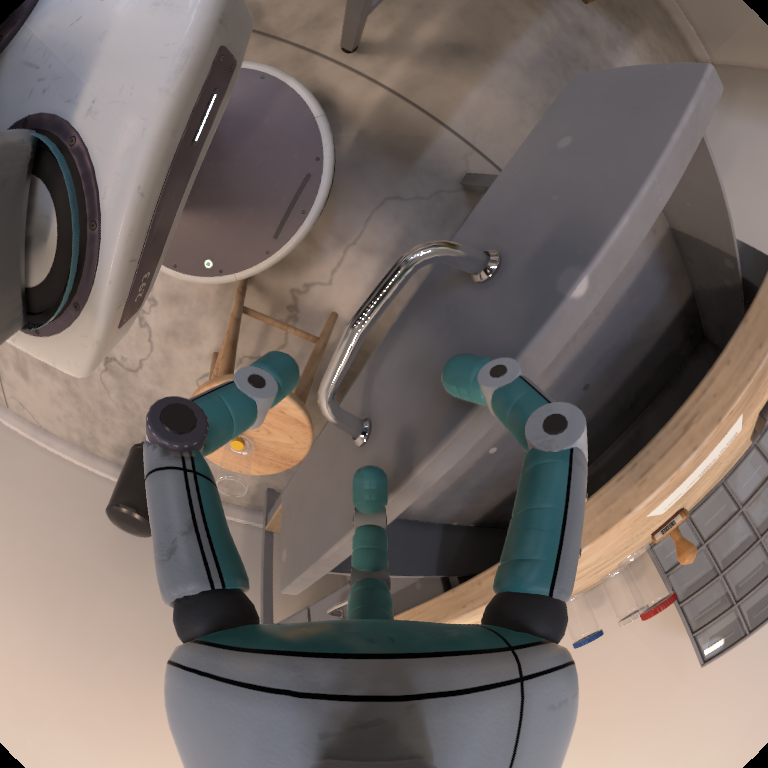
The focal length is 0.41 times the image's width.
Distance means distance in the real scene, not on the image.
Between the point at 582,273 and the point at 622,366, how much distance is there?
0.284 meters

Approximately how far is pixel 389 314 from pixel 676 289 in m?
0.842

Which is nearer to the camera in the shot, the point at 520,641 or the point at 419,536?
the point at 520,641

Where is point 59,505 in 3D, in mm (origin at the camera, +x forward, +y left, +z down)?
(839, 1519, 569)

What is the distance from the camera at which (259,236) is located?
0.580 meters

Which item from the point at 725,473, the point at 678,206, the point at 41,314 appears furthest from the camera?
the point at 725,473

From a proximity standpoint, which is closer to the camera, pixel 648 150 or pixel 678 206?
pixel 648 150

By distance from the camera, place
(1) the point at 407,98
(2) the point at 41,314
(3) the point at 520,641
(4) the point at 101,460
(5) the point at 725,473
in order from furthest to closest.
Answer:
(4) the point at 101,460 → (1) the point at 407,98 → (5) the point at 725,473 → (2) the point at 41,314 → (3) the point at 520,641

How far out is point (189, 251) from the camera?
561mm

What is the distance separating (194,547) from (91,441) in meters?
1.798

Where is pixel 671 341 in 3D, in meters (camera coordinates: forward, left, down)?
(0.289, -0.373, -0.055)

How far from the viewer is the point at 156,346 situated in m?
0.911

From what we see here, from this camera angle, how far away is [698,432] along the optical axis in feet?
0.479

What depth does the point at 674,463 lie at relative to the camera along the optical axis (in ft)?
0.515

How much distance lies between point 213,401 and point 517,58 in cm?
116.3

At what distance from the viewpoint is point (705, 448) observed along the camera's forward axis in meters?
0.144

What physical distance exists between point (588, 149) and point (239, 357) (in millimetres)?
1083

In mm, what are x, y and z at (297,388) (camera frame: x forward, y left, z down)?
(689, 193, 10)

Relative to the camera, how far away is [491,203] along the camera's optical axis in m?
0.167

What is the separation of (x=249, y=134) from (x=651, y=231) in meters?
0.666

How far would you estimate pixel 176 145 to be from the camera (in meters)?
0.104

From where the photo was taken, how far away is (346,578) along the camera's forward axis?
153.9cm

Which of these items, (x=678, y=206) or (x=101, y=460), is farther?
(x=101, y=460)
